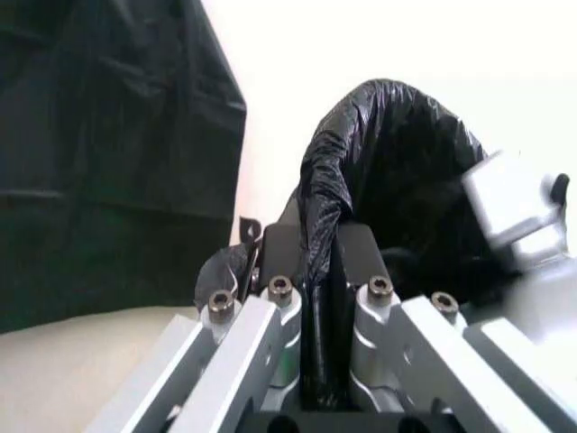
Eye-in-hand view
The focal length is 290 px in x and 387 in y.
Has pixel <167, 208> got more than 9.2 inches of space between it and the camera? Yep.
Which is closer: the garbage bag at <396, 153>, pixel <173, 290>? The garbage bag at <396, 153>.
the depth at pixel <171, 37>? 33.7 centimeters.
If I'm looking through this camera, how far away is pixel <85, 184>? 32.0 centimeters.
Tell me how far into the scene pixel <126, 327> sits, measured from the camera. 41.4 centimeters.
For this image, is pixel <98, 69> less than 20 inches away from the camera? Yep.
